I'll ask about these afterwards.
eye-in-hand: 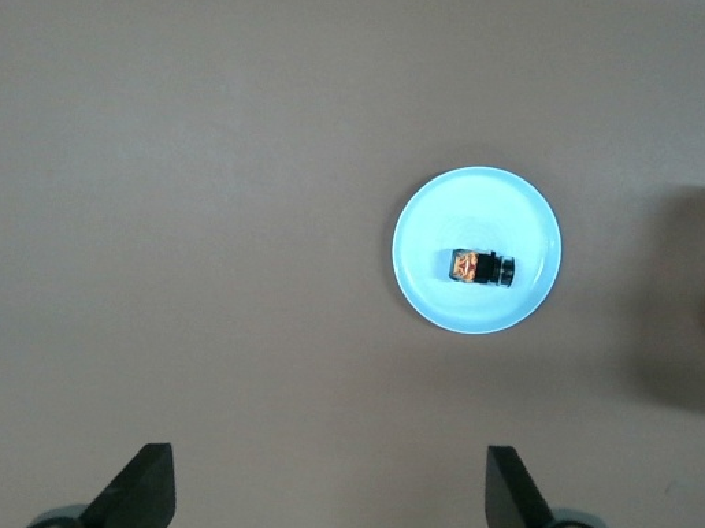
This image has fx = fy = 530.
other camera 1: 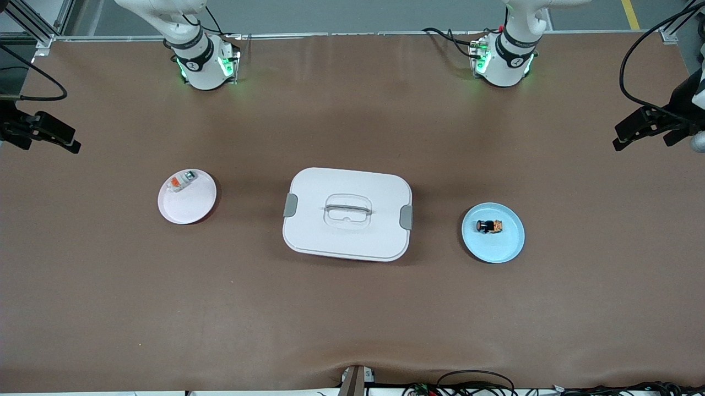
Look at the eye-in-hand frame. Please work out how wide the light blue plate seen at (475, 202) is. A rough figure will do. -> 19 cm
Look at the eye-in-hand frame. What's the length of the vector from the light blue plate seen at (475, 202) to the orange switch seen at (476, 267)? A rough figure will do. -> 8 cm
